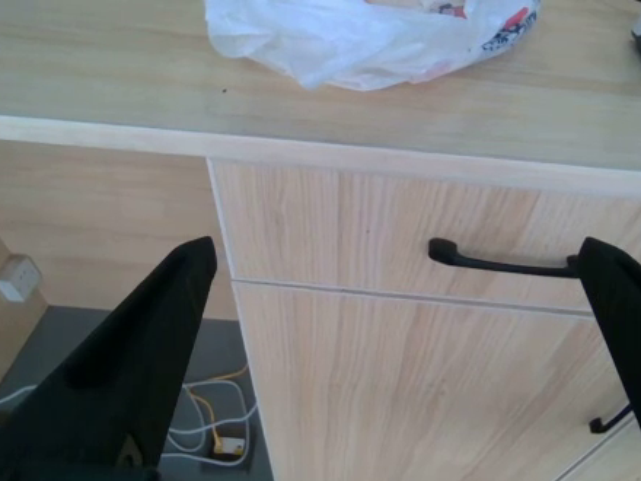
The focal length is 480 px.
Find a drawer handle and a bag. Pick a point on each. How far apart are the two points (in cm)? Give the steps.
Drawer handle: pixel (445, 254), depth ≈ 35.2 cm
Bag: pixel (360, 45), depth ≈ 29.3 cm
Difference in the image plane ≈ 14.0 cm
Depth difference = 35.2 - 29.3 = 5.9 cm
Straight-line distance = sqrt(difference in the image plane^2 + depth difference^2) = sqrt(14.0^2 + 5.9^2) = 15.2 cm
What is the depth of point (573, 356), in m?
0.439
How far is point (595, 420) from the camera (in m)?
0.526
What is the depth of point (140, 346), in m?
0.088
